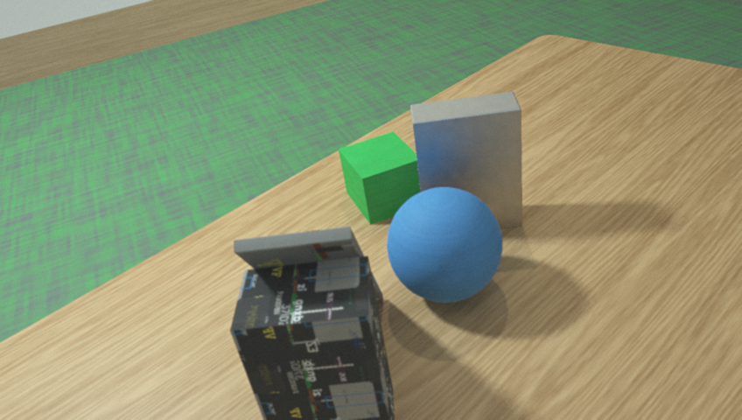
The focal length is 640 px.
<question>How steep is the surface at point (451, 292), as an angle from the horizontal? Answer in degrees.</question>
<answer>74</answer>
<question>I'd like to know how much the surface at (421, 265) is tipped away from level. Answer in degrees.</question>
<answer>75</answer>
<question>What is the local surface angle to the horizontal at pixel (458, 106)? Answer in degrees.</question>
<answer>0</answer>
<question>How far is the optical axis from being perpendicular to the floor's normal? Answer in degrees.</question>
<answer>34</answer>
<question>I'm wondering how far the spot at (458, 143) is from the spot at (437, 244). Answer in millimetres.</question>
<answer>82</answer>
